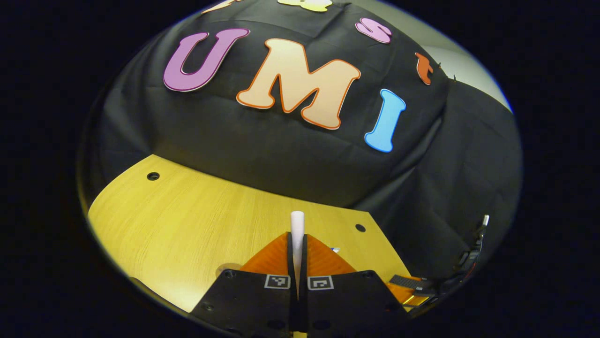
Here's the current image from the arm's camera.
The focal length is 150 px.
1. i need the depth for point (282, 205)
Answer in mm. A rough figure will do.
The camera is 566 mm from point (282, 205).
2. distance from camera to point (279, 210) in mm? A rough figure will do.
Close to 532 mm.
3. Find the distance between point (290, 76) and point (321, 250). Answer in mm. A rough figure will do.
approx 485 mm
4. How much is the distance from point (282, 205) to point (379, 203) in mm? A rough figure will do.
Roughly 552 mm.
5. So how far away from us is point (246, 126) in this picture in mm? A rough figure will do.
Maybe 442 mm.
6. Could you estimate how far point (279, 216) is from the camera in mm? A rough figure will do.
Around 501 mm.
